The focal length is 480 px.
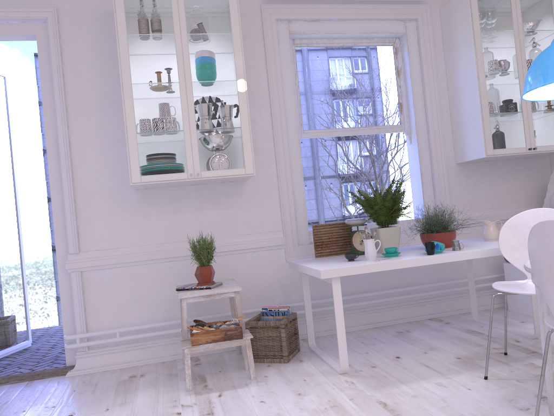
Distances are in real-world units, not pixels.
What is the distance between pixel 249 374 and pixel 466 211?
2312 millimetres

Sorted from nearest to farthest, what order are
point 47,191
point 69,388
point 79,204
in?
point 69,388, point 79,204, point 47,191

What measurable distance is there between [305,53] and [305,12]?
32 centimetres

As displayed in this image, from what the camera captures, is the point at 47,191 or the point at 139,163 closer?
the point at 139,163

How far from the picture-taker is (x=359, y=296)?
3746 mm

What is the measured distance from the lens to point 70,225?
3.34m

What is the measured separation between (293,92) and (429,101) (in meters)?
1.17

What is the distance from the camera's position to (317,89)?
13.0ft

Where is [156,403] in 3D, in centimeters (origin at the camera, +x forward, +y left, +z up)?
(261, 66, -106)

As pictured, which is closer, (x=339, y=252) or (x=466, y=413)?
(x=466, y=413)

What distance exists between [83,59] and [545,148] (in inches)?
140

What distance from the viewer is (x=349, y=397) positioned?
2.42 meters

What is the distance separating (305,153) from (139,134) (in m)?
4.37

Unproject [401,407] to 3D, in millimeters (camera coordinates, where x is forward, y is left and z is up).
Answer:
(2248, -584, -931)

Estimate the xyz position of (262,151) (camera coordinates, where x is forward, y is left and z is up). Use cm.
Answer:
(368, 11, 43)

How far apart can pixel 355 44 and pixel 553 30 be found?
1567 millimetres

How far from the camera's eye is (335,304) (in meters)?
2.75

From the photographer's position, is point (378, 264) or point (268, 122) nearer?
point (378, 264)

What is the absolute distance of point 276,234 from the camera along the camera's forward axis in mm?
3680

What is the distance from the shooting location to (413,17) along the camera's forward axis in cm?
401

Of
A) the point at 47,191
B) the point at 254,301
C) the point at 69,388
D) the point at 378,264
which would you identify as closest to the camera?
the point at 378,264

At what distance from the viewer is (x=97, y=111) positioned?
3424 mm

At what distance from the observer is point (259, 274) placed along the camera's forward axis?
3.64 m
